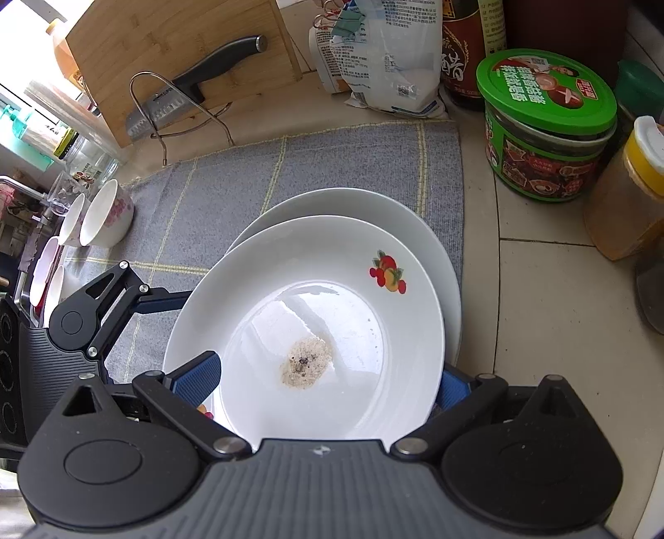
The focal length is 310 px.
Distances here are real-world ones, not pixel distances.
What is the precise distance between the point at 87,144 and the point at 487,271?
0.70m

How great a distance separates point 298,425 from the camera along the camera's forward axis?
0.15 metres

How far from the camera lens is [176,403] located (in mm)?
71

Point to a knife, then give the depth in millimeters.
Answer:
(194, 95), 288 millimeters

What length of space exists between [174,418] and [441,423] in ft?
0.21

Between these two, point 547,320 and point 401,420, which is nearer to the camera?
point 401,420

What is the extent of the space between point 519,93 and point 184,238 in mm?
341

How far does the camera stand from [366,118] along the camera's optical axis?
27.5 centimetres

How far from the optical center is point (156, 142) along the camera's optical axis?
465 millimetres

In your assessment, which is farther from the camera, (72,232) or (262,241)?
(72,232)

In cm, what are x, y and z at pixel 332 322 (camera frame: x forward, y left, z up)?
(16.6, -0.6, -2.1)

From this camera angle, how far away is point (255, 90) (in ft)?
0.91

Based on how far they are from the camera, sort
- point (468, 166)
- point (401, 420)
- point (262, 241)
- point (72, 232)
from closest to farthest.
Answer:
point (401, 420)
point (262, 241)
point (468, 166)
point (72, 232)

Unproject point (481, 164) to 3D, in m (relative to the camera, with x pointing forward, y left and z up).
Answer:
(0.211, -0.129, 0.096)

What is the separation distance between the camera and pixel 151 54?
25.8cm

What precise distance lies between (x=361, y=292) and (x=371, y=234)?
0.03 meters

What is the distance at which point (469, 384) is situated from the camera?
91mm

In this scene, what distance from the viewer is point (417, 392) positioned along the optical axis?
0.12m
